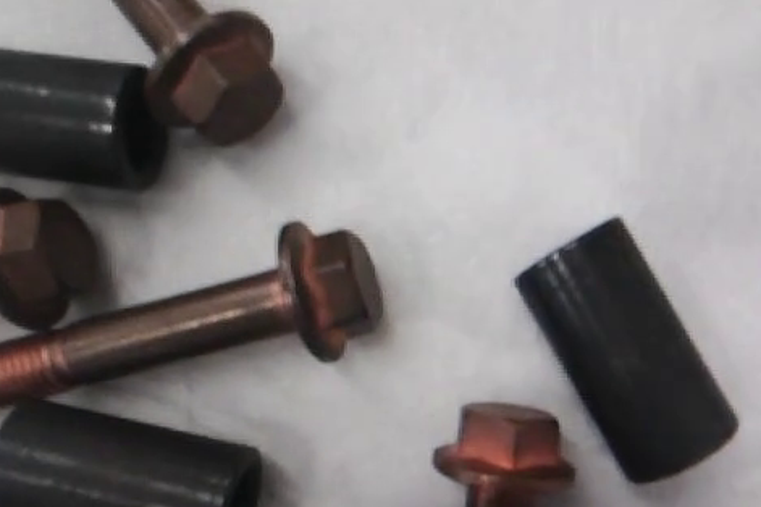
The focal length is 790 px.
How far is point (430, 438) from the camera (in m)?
0.125
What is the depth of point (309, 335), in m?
0.109
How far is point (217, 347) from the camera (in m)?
0.117
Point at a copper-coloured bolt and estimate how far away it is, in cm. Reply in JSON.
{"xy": [215, 83], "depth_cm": 10.8}
